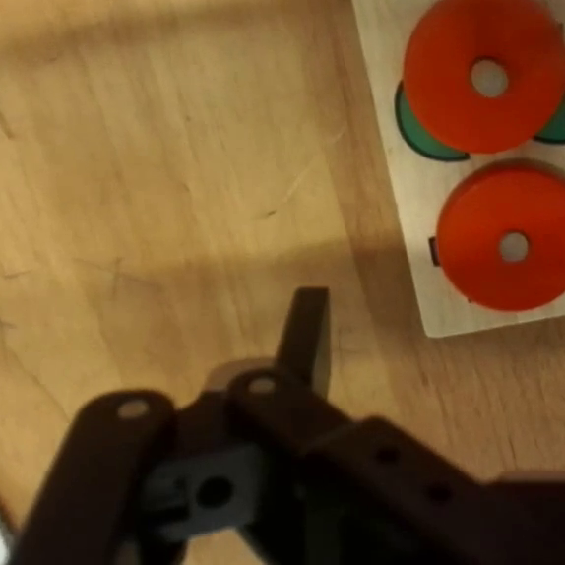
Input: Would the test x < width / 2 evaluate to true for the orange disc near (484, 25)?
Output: no
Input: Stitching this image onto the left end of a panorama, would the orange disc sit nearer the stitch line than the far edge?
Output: yes
